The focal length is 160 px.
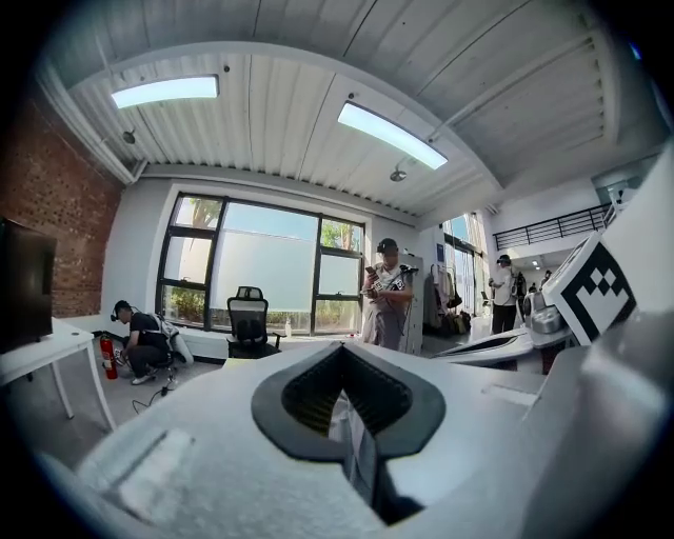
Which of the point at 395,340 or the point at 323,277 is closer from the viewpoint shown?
the point at 395,340

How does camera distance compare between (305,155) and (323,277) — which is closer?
(305,155)

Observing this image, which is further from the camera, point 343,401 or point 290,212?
point 290,212

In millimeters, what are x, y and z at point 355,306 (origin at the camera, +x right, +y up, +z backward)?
(294, -773, -2860)

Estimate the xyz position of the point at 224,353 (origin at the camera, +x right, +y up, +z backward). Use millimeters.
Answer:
(-1524, -1176, -1682)

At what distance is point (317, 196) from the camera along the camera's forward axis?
2418 millimetres

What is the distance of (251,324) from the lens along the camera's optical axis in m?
1.68

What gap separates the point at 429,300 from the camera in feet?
9.51

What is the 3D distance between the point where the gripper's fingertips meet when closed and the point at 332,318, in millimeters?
2704

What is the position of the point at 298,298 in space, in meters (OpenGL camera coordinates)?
(-0.668, -0.546, -2.512)

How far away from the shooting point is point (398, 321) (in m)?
1.41

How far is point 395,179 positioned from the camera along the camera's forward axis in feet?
5.31

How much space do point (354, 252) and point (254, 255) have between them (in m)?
1.75

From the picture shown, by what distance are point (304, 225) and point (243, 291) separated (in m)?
1.51

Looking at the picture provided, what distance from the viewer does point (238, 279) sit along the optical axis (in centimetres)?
219.8

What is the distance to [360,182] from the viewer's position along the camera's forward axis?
2.32m

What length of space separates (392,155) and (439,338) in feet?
10.35

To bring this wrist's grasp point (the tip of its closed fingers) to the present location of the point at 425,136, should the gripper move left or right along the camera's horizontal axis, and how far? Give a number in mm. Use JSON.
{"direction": "right", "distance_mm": 929}

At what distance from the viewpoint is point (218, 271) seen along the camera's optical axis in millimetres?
2086

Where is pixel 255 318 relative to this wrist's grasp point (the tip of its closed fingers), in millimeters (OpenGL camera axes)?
(-1025, -594, -1626)

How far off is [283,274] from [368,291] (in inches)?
62.30

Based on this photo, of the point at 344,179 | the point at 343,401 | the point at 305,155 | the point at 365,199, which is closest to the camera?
the point at 343,401

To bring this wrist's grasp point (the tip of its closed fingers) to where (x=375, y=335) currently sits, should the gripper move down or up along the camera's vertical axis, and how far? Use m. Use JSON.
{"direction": "down", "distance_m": 0.632}

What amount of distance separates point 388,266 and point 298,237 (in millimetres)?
1678

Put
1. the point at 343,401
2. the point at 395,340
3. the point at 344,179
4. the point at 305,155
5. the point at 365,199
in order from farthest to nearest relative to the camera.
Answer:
1. the point at 365,199
2. the point at 344,179
3. the point at 305,155
4. the point at 395,340
5. the point at 343,401

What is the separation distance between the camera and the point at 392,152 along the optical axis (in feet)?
5.39

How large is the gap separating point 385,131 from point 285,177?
5.660 ft
